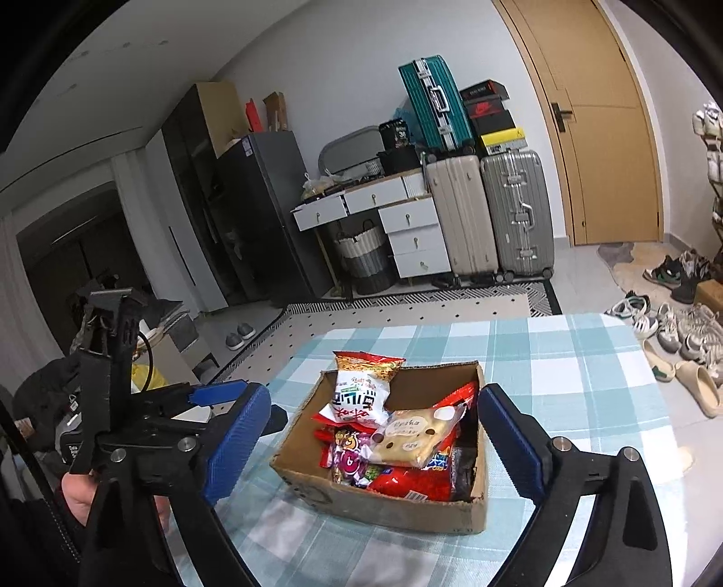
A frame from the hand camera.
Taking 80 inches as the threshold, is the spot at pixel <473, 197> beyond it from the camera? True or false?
False.
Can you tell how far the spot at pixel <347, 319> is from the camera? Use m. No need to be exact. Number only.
1.68
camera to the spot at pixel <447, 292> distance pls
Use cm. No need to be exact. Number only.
161
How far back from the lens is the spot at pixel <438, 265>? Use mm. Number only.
1632
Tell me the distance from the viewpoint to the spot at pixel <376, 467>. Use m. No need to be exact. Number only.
0.21
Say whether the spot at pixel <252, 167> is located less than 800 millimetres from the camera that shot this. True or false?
False.
